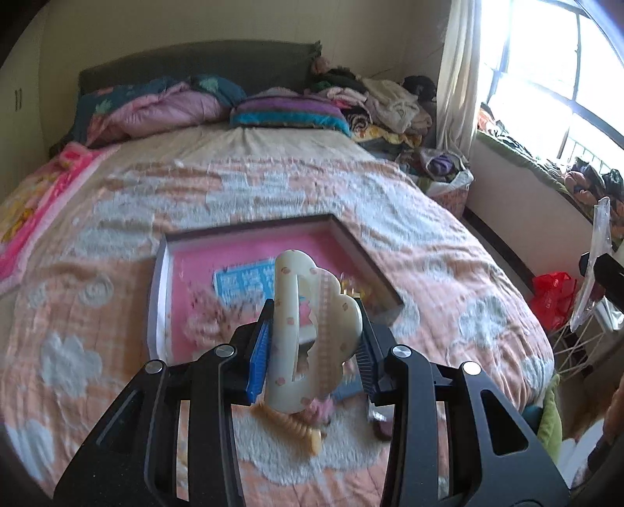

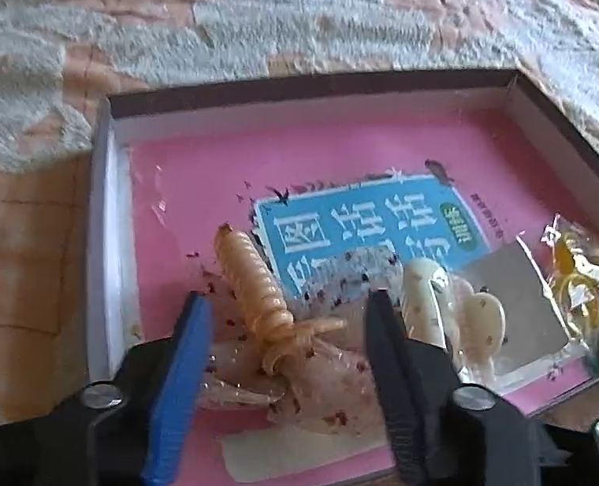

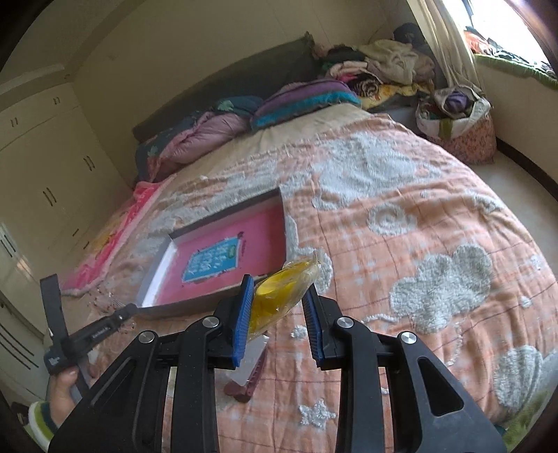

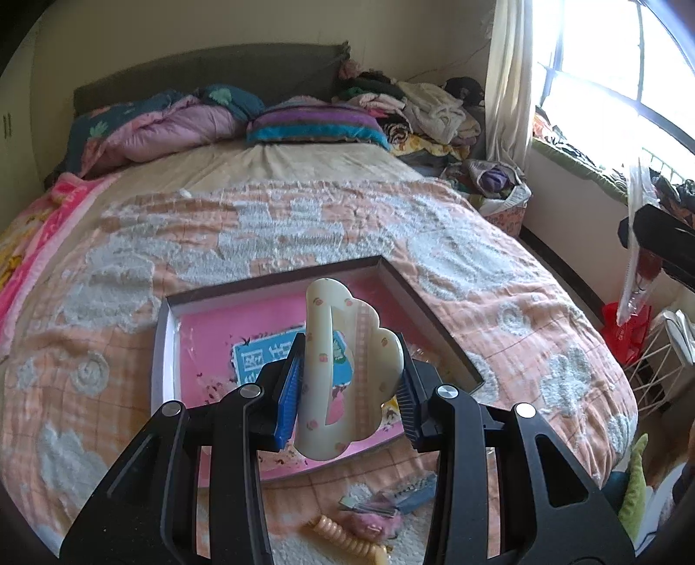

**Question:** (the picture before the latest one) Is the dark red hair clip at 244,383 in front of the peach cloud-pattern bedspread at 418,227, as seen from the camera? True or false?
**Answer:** true

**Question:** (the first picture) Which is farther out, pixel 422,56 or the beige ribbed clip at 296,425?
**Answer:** pixel 422,56

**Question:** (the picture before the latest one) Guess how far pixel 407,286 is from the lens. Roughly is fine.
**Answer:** 21 centimeters

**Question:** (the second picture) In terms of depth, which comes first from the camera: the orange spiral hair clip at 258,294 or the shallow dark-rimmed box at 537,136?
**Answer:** the orange spiral hair clip

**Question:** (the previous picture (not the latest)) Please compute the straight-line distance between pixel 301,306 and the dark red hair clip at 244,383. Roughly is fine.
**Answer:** 11 centimeters

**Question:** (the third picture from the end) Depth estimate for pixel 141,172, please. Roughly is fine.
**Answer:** 27 centimeters

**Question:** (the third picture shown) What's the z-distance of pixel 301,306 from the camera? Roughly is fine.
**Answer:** 24 centimeters

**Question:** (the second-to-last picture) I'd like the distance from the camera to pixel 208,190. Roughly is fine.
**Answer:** 68 centimeters

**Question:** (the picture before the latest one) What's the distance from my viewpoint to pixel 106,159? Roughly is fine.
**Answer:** 219 centimeters

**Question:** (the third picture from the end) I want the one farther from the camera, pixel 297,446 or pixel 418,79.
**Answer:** pixel 418,79

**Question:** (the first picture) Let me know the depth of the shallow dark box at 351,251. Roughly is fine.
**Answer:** 39 centimeters

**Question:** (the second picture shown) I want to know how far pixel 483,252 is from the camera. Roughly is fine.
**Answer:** 26 centimeters

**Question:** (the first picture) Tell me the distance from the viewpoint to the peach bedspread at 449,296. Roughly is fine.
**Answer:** 35 centimeters

